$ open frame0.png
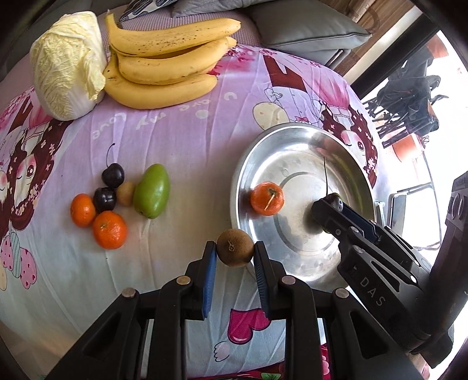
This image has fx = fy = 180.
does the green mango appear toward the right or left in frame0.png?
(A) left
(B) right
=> A
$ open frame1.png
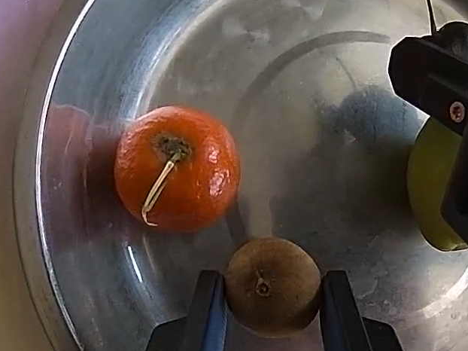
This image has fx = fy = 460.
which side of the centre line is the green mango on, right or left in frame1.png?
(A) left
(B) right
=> B
